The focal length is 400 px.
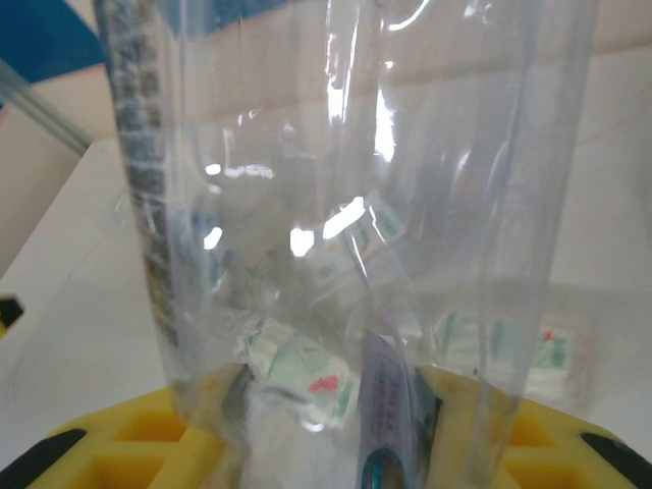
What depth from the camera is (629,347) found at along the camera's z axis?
0.869 feet

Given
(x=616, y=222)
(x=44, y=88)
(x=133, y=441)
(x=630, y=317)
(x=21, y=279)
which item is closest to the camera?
(x=133, y=441)

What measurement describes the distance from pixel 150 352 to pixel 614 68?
1.810 ft

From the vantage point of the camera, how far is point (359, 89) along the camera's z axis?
1.804 ft

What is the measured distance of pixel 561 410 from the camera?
262 mm

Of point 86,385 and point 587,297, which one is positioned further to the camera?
point 86,385

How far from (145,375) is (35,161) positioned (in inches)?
21.99

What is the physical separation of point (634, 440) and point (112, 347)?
48.8 cm

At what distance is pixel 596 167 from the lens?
0.338 m

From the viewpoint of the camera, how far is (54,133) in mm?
760

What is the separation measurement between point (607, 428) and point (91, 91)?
797mm

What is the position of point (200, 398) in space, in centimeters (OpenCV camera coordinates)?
(-2.3, 2.9, 7.4)

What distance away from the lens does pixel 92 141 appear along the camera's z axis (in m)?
0.794

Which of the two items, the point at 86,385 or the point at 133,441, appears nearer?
the point at 133,441

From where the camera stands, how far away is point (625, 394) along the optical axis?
0.253 m

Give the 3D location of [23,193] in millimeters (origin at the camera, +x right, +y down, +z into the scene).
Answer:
(-550, -94, 726)

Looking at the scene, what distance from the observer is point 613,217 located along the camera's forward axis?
312 millimetres

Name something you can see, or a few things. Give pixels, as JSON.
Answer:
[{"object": "thin clear bottle", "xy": [346, 204]}]
